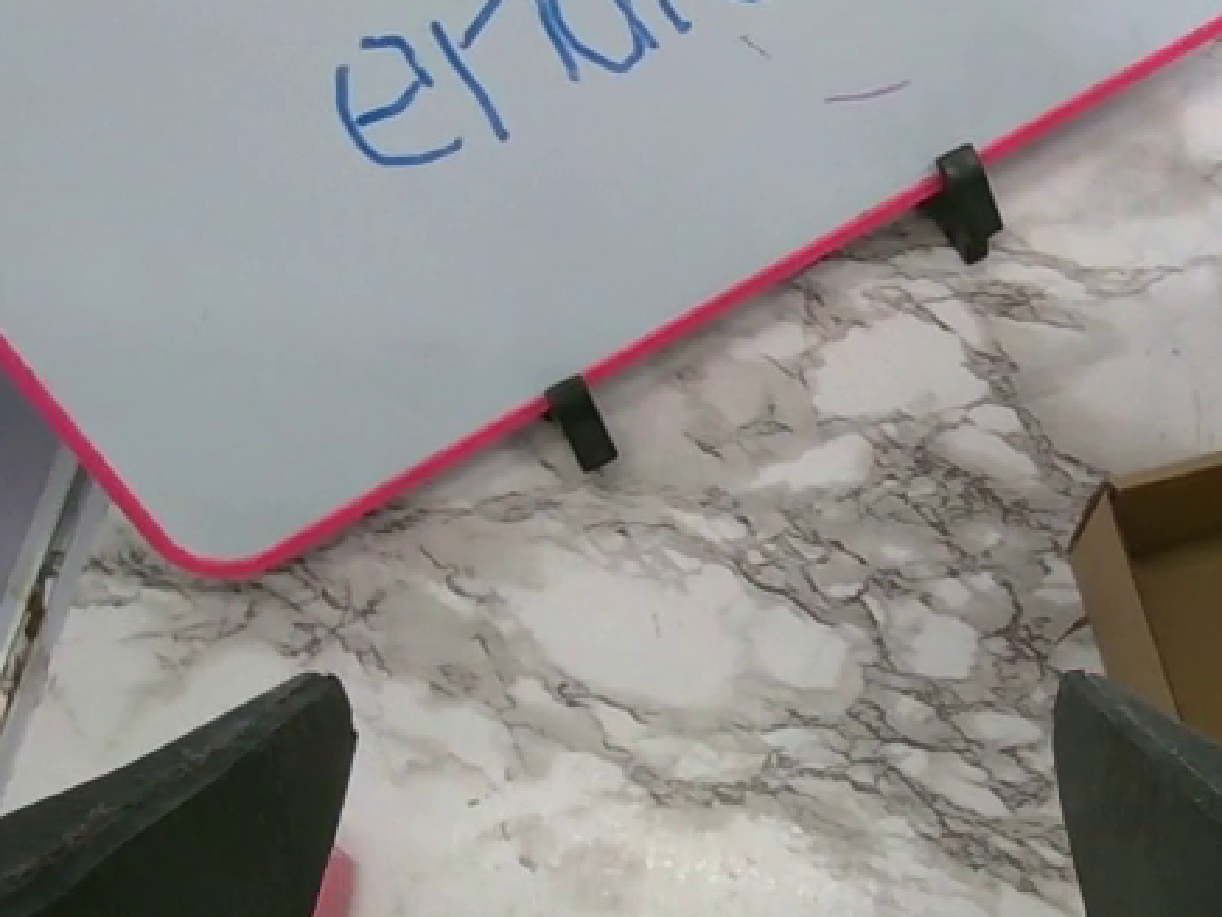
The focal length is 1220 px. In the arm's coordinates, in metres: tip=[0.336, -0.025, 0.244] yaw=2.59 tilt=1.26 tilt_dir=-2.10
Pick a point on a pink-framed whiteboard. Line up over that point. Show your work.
Pink-framed whiteboard: at (320, 141)
Where the gripper would land: (781, 901)
Gap right in the picture ~ -0.123 m
Gap up in the picture ~ 0.197 m
Picture right, in the arm's axes = (cos(yaw), sin(yaw)) = (cos(2.59), sin(2.59)) = (-0.852, 0.524)
Picture up, in the arm's axes = (-sin(yaw), cos(yaw)) = (-0.524, -0.852)
Move = gap right * picture right + gap up * picture up = -0.123 * (-0.852, 0.524) + 0.197 * (-0.524, -0.852) = (0.002, -0.232) m
Target = tip + move = (0.336, -0.025) + (0.002, -0.232) = (0.338, -0.257) m
Distance to move = sqrt(0.002**2 + (-0.232)**2) = 0.232 m
Lined up before the move (within 0.02 m)? 0.232 >= 0.02, so no
